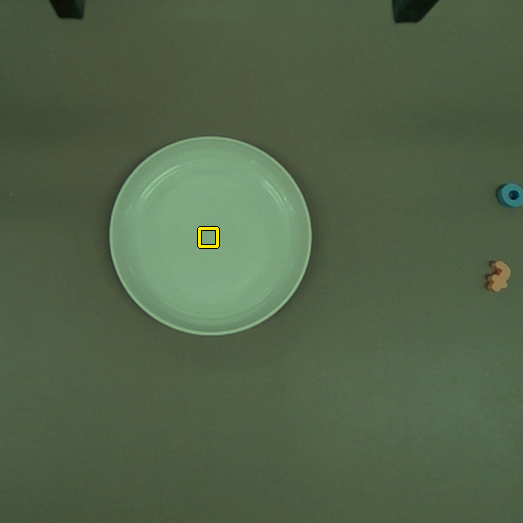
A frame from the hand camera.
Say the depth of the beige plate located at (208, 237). 0.536 m
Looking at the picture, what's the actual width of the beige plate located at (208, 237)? 0.201 m
